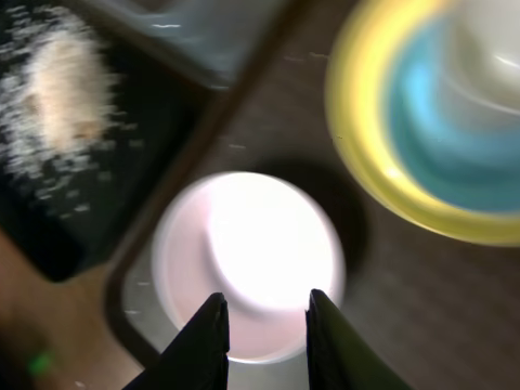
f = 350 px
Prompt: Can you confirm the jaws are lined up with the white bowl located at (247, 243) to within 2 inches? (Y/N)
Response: N

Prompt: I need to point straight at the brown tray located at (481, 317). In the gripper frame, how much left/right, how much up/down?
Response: 5.6 inches right, 3.7 inches down

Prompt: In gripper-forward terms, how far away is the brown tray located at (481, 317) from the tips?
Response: 3.9 inches

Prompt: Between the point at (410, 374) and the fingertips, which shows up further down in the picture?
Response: the point at (410, 374)

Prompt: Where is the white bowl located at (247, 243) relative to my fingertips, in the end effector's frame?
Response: 0.4 inches left, 2.9 inches down, 6.1 inches forward

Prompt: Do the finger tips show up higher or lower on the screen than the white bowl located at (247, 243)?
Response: lower

